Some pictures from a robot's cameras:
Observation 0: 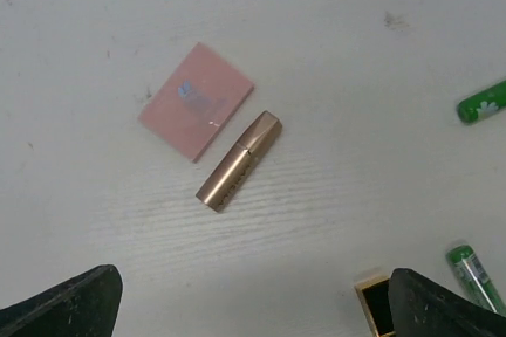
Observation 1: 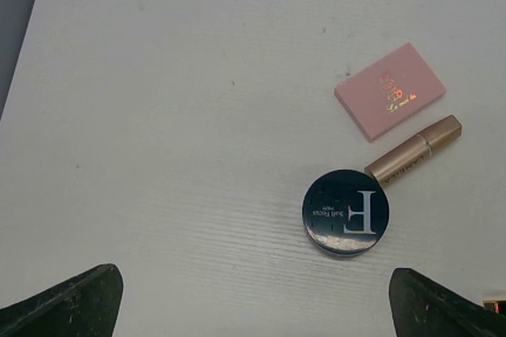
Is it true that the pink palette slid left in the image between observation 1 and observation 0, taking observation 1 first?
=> Yes.
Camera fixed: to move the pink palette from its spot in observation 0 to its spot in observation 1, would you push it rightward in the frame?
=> Yes.
